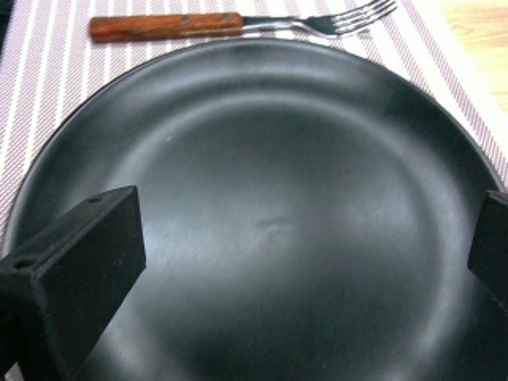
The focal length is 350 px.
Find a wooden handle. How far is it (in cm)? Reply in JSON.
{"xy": [130, 27], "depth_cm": 22.0}
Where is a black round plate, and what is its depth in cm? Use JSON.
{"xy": [313, 178], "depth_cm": 18.0}
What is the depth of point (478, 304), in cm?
14.8
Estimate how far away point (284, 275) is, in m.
0.157
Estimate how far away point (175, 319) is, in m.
0.146
